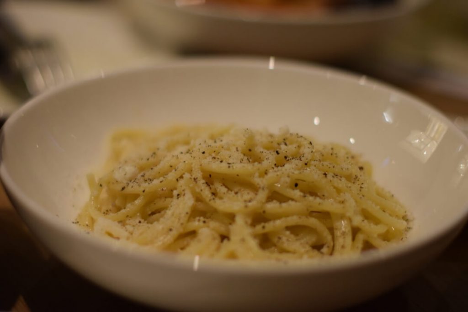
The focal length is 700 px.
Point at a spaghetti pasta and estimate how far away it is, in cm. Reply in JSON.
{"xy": [240, 196], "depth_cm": 29.6}
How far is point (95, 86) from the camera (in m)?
0.366
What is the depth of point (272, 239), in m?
0.293
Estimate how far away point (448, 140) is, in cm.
32.5
